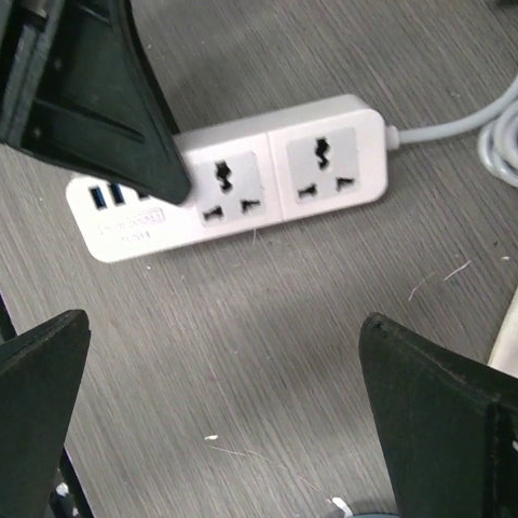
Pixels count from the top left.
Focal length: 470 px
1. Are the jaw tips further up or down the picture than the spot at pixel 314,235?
down
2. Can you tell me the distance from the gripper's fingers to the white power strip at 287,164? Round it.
11 cm
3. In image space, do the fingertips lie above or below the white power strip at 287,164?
below
